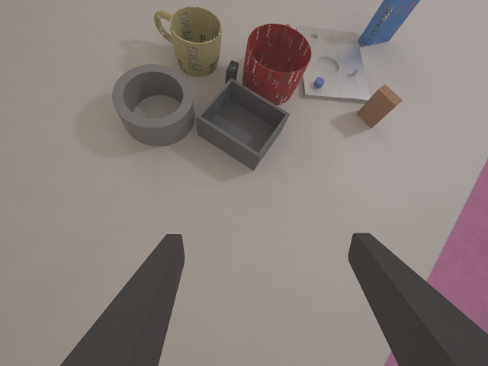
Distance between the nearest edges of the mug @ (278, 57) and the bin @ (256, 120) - 1.9 cm
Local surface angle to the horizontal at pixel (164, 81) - 90 deg
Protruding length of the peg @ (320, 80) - 1.0 cm
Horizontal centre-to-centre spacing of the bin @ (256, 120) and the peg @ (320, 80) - 16.5 cm
